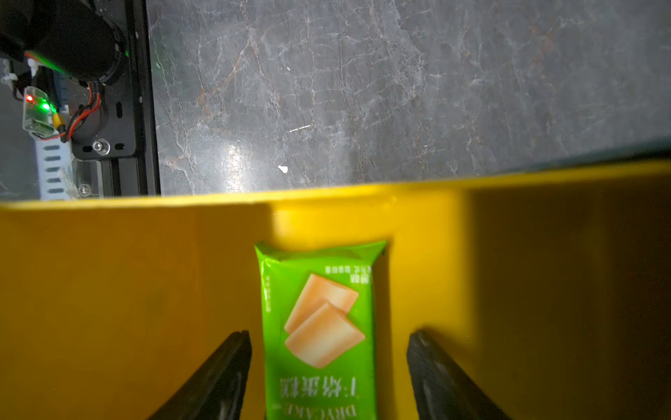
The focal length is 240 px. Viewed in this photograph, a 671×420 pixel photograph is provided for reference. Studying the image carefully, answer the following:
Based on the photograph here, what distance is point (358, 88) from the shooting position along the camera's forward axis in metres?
0.245

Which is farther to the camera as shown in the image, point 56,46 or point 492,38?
point 492,38

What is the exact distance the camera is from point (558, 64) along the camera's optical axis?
24.0cm

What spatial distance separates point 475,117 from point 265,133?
221 millimetres

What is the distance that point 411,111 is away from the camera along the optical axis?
0.802 ft

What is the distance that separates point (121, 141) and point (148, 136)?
2.4cm

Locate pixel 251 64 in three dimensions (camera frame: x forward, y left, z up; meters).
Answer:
(0.248, 0.082, 0.142)

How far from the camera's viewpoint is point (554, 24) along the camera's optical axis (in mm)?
239

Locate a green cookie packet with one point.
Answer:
(319, 327)

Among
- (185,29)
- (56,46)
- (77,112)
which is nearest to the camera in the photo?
(56,46)

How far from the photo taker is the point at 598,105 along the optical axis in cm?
24.0

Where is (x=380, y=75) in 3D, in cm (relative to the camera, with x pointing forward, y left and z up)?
(24.4, -5.4, 12.9)

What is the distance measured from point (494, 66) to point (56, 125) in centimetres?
44.8

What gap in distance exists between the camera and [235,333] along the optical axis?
0.088 metres

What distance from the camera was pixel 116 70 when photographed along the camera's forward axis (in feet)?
0.767

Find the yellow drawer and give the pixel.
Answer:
[109,291]

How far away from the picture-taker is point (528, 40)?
0.786 feet

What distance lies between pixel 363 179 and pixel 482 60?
0.166 metres
